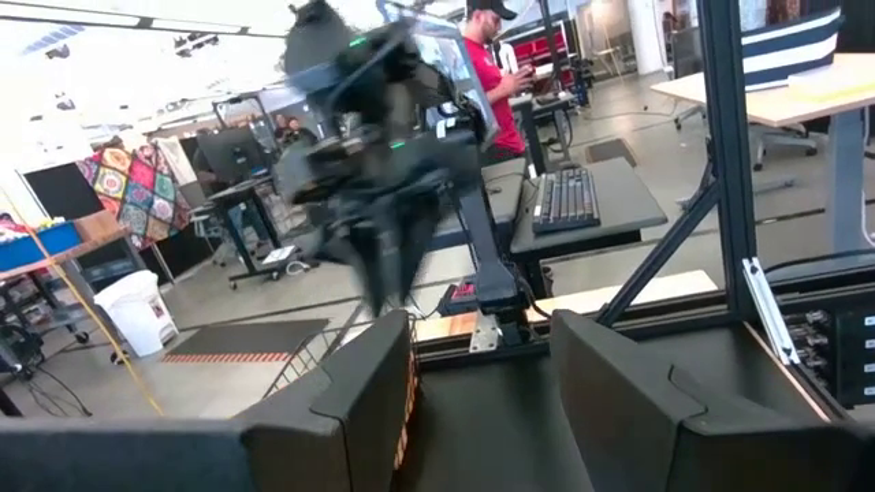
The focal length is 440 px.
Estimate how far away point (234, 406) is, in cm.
253.2
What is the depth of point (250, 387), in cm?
268.6
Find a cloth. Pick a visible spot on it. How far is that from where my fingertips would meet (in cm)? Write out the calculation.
Where the fingertips would meet: pixel (482, 327), depth ~ 11.0 cm
Cloth: pixel (131, 179), depth ~ 495.2 cm
Ahead = object depth - fingertip depth = 495.2 - 11.0 = 484.2 cm
Right of the fingertips ~ -350.4 cm
Down from the fingertips ~ -81.6 cm
Total distance = sqrt(ahead**2 + right**2 + down**2) = sqrt(484.2**2 + (-350.4)**2 + (-81.6)**2) = 603.2 cm
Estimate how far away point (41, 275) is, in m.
4.297
